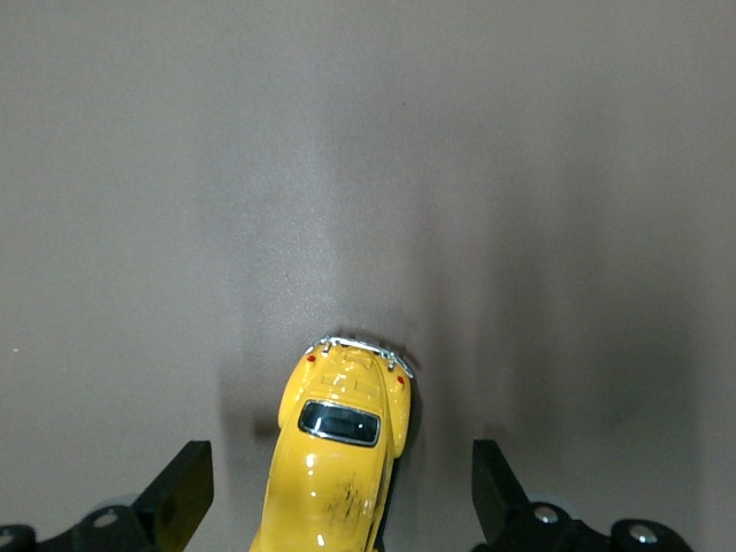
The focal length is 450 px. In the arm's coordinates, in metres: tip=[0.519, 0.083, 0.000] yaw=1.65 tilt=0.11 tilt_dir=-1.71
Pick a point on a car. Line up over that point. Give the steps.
Car: pixel (345, 397)
Where the gripper would land: (343, 449)
Offset right in the image ≈ 0.004 m
Offset up in the image ≈ 0.026 m
Image right, in the arm's axes = (cos(yaw), sin(yaw)) = (cos(1.65), sin(1.65)) = (-0.079, 0.997)
Image up, in the arm's axes = (-sin(yaw), cos(yaw)) = (-0.997, -0.079)
Move = offset right × image right + offset up × image up = 0.004 × (-0.079, 0.997) + 0.026 × (-0.997, -0.079) = (-0.026, 0.002) m
Target = tip + move = (0.519, 0.083) + (-0.026, 0.002) = (0.493, 0.085) m
Length of the move = √((-0.026)² + 0.002²) = 0.026 m
Already lined up (within 0.02 m)? 0.026 ≥ 0.02, so no
